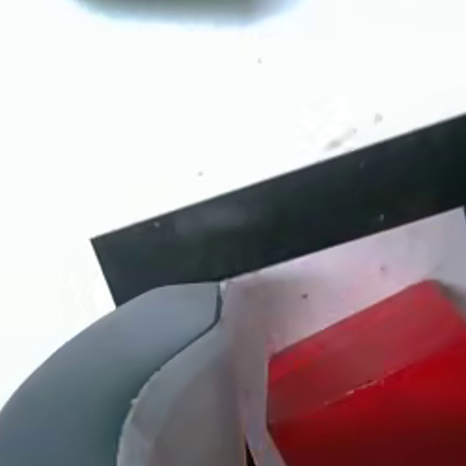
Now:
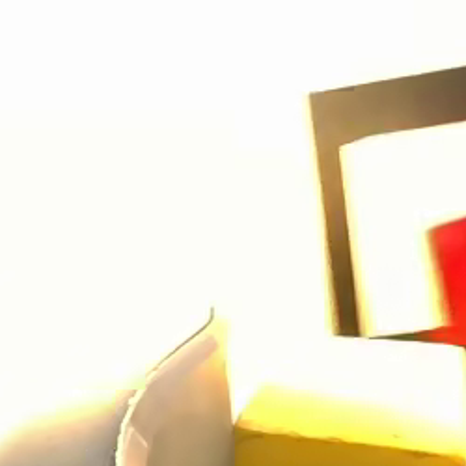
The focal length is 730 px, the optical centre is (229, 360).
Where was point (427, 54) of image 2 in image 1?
[287, 150]
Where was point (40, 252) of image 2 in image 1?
out of view
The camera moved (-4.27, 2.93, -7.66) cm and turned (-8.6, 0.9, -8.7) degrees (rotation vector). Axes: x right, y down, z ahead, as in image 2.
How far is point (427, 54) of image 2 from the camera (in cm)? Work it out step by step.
Same point in image 1: (287, 150)
Lens distortion: small
Corrected for the turn = (287, 150) rotated by (8.6, -0.9, 8.7) degrees = (320, 37)
Disparity in x = 320 - 427 = -107 px
Pixels from centre = 320 - 229 = 91 px
Depth = (focal length · move right - pixels from centre · move ahead) / disparity = (730 · (-4.27) - 91 · (-7.66)) / (-107) = (-3117.1 - (-697.06)) / (-107) = -2420.04 / (-107) = 22.6 cm
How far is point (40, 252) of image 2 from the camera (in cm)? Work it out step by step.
Same point in image 1: out of view, so can't triangulate
Estimated depth ≈ 26.9 cm
